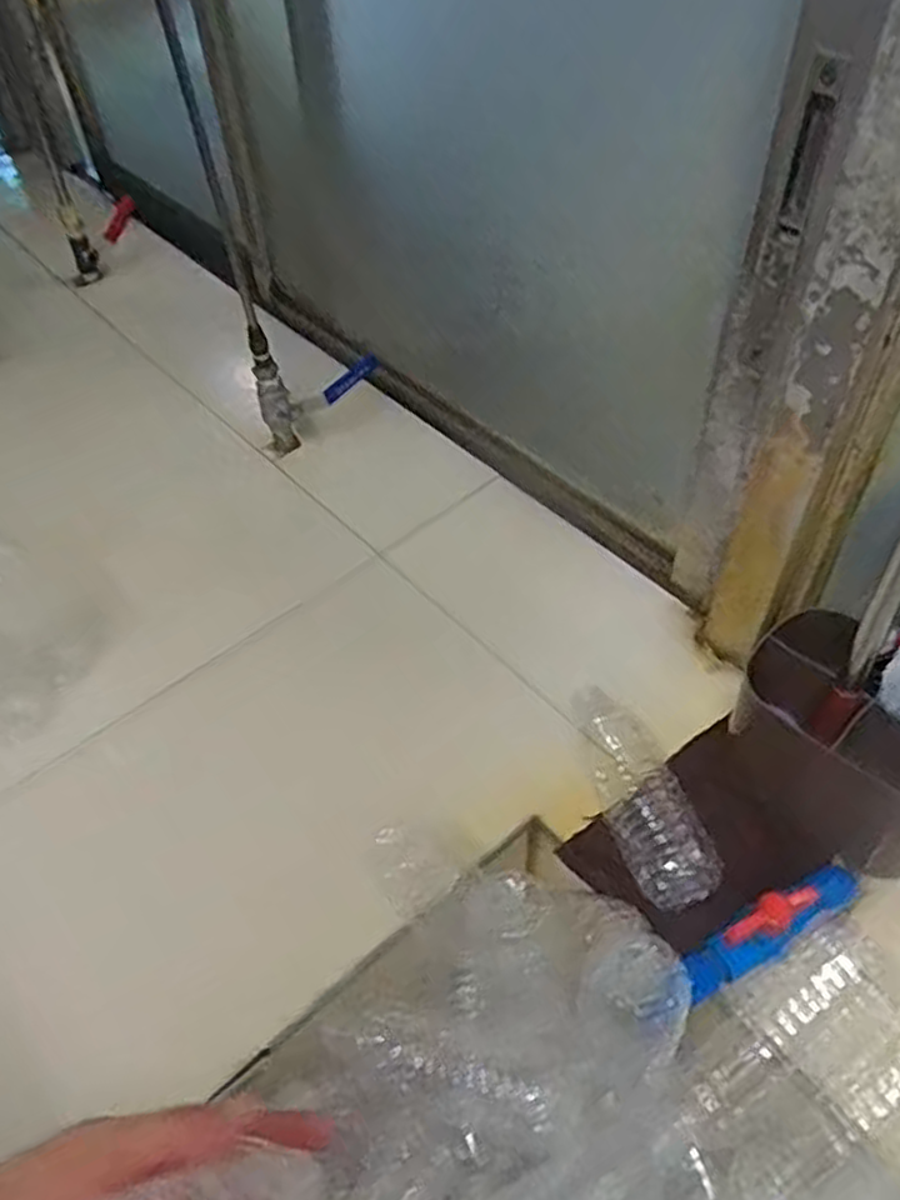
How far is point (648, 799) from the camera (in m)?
0.57
